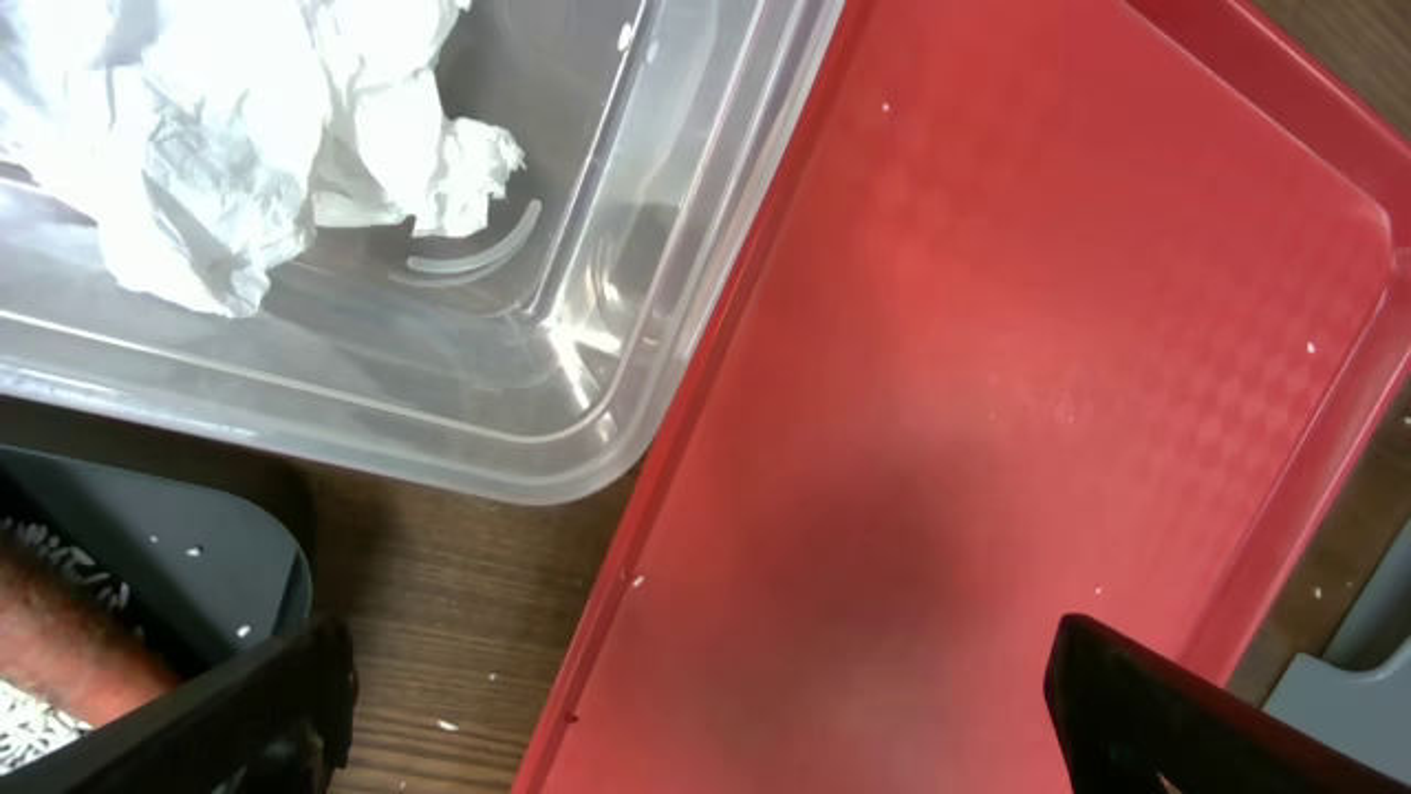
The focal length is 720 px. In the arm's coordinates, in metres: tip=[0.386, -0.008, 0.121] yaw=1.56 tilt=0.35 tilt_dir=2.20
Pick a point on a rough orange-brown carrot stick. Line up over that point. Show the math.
Rough orange-brown carrot stick: at (76, 662)
Where the gripper would land: (581, 406)
Offset right in the image ≈ -0.133 m
Offset up in the image ≈ -0.055 m
Image right, in the arm's axes = (cos(yaw), sin(yaw)) = (cos(1.56), sin(1.56)) = (0.011, 1.000)
Image up, in the arm's axes = (-sin(yaw), cos(yaw)) = (-1.000, 0.011)
Move = offset right × image right + offset up × image up = -0.133 × (0.011, 1.000) + (-0.055) × (-1.000, 0.011) = (0.054, -0.134) m
Target = tip + move = (0.386, -0.008) + (0.054, -0.134) = (0.440, -0.142) m
Distance to move = √(0.054² + (-0.134)²) = 0.144 m
Lined up already (within 0.02 m)? 0.144 ≥ 0.02, so no
